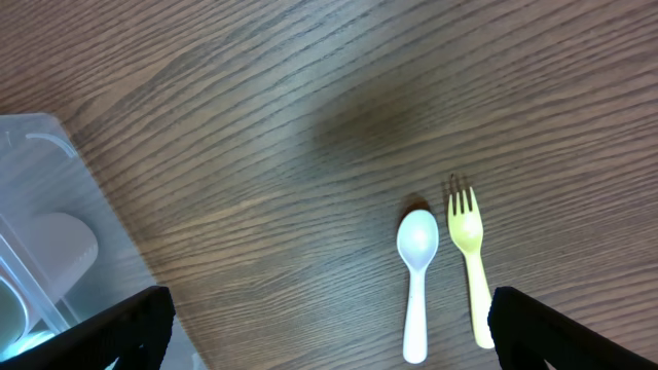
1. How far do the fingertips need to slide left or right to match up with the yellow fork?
Right: 4 inches
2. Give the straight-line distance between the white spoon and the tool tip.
7 inches
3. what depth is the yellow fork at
10 inches
